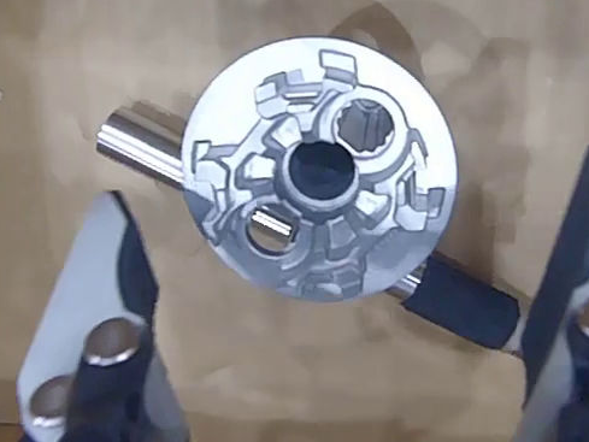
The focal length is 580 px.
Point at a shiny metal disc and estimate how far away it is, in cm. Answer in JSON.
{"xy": [287, 207], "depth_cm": 12.3}
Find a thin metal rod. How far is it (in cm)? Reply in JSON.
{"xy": [136, 141], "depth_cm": 16.3}
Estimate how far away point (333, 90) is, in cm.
11.6
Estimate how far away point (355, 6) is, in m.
0.161
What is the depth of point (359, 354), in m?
0.199
